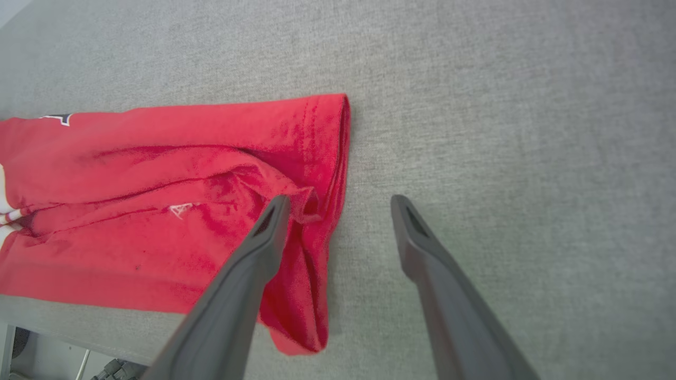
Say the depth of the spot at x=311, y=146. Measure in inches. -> 5.0
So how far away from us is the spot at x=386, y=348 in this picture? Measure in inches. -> 4.8
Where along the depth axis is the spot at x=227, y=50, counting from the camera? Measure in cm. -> 17.1
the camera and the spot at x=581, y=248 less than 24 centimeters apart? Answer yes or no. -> Yes
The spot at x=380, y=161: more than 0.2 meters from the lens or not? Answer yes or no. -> No
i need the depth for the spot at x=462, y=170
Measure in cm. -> 12.0
